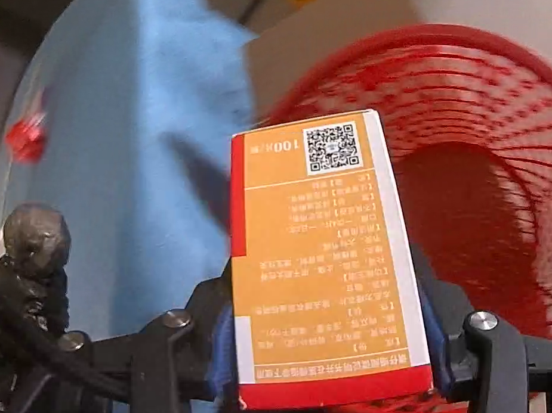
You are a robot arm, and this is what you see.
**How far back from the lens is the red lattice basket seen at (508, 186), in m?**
0.281 meters

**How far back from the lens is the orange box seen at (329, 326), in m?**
0.085 meters

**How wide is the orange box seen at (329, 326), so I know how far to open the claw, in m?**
0.049 meters

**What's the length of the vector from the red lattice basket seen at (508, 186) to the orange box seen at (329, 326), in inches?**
9.8 inches

